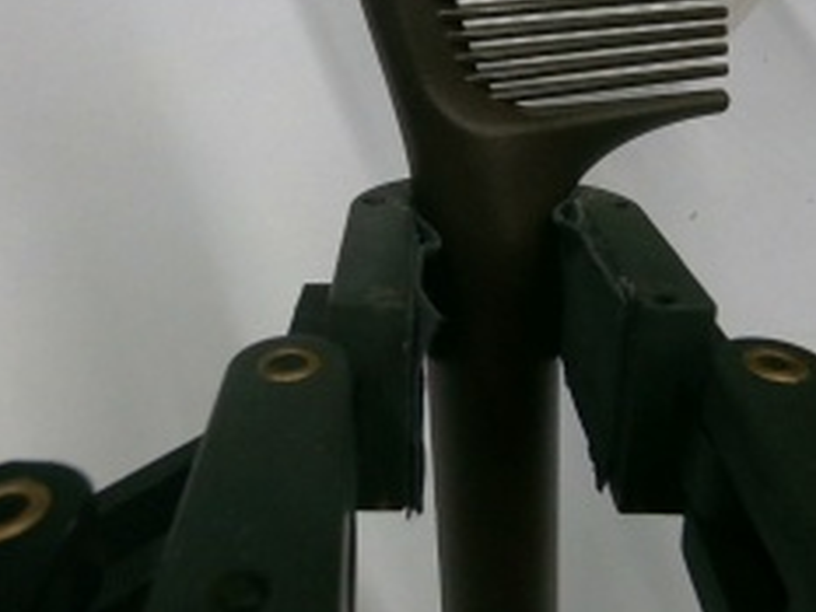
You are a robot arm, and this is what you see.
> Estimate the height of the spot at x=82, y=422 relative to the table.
0.0 centimeters
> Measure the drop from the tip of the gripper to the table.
9.0 centimeters
